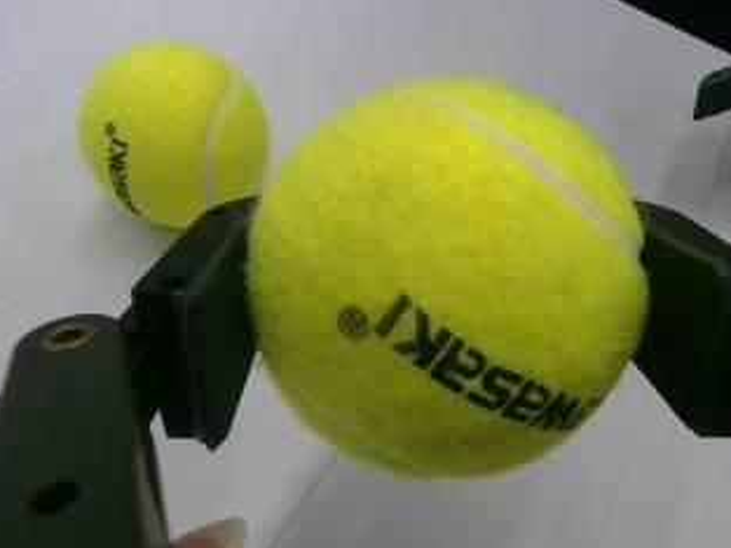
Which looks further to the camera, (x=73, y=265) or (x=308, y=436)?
(x=73, y=265)

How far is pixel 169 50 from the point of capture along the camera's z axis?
17.8cm

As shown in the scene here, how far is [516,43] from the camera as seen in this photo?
0.344 metres

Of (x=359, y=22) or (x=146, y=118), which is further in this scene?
(x=359, y=22)

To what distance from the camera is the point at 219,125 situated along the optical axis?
0.580ft

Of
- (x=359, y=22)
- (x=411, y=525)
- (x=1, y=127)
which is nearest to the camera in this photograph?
(x=411, y=525)

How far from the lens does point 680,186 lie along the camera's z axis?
28.9cm

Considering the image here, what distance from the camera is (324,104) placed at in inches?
10.69

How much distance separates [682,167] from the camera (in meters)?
0.299

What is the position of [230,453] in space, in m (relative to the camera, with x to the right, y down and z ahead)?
(-0.044, 0.059, 0.169)

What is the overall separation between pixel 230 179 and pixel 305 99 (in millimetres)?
104

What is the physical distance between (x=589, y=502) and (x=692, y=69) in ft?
1.140

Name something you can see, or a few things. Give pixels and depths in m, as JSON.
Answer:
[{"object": "ball", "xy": [446, 277], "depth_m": 0.056}]

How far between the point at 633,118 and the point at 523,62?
0.266 ft

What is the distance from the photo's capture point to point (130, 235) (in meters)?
0.209

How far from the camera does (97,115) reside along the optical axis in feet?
0.563

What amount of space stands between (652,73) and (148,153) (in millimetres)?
349

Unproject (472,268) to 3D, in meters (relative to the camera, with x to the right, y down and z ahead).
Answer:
(0.012, -0.001, 0.055)
